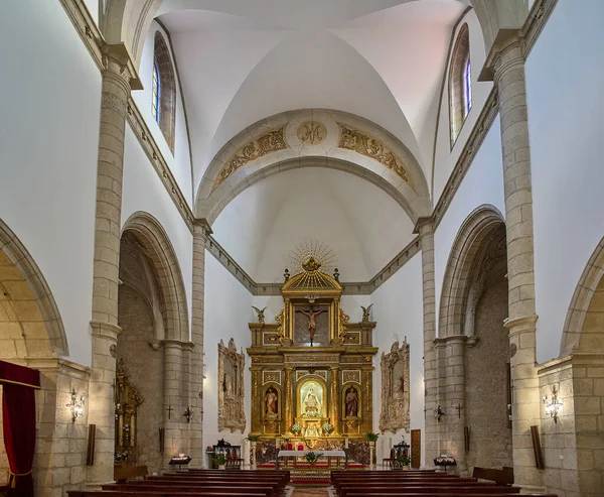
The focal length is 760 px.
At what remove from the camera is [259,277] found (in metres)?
30.1

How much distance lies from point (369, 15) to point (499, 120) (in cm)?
582

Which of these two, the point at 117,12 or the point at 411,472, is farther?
the point at 411,472

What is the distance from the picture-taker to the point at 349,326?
2948 centimetres

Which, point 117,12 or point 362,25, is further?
point 362,25

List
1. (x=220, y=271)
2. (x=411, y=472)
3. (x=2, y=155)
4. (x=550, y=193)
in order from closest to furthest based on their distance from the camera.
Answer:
1. (x=2, y=155)
2. (x=550, y=193)
3. (x=411, y=472)
4. (x=220, y=271)

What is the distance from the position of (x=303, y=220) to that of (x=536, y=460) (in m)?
19.1

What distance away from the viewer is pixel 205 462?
20984 millimetres

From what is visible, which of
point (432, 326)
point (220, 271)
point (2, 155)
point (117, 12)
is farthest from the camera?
point (220, 271)

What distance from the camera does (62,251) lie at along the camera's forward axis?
11.0 metres

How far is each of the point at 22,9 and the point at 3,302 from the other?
3859 mm

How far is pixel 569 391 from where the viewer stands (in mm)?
10055

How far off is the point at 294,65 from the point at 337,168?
4687 mm

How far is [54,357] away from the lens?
10547mm

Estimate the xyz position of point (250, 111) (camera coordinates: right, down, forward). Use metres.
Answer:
(-1.50, -3.96, 21.88)

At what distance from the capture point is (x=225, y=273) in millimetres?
25156

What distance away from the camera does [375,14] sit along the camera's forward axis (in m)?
17.8

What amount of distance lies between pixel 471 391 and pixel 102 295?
405 inches

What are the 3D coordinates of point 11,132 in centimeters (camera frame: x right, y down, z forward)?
(-354, -141, 921)

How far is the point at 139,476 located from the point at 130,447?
2.49 m

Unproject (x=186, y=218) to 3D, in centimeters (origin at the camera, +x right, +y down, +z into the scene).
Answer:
(-312, -82, 2045)

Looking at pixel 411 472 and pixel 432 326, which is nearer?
pixel 411 472

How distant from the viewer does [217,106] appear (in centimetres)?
2042
